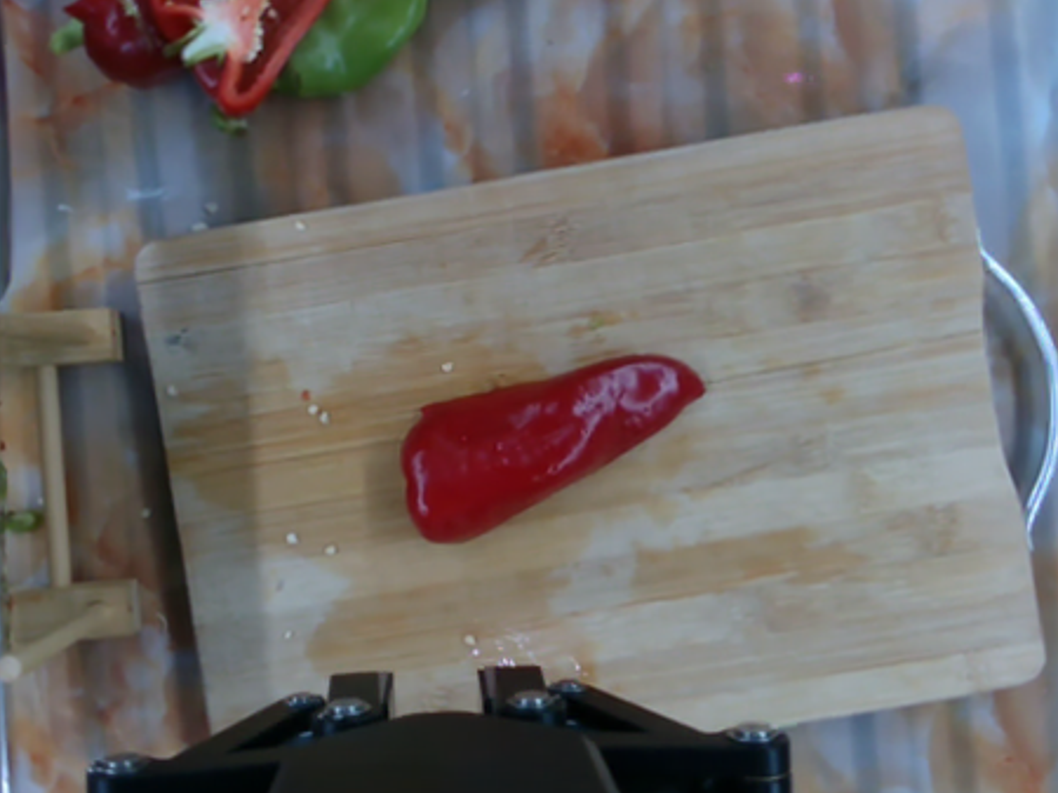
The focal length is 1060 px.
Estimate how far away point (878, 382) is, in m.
0.43
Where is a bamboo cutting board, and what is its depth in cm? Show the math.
Location: (777, 572)
Endpoints: (178, 528), (988, 393)
Span in pixels = sqrt((988 - 178)^2 + (528 - 393)^2) = 821 px
Actual span: about 33.2 cm
Depth = focal length * actual span / span in pixels = 1060 * 33.2 / 821 = 42.9 cm
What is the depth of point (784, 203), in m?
0.43
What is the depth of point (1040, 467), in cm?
44.0
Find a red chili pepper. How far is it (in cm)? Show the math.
Location: (504, 443)
Endpoints: (406, 483), (675, 415)
Span in pixels = sqrt((675 - 406)^2 + (483 - 415)^2) = 277 px
Actual span: about 11.0 cm
Depth = focal length * actual span / span in pixels = 1060 * 11.0 / 277 = 42.1 cm
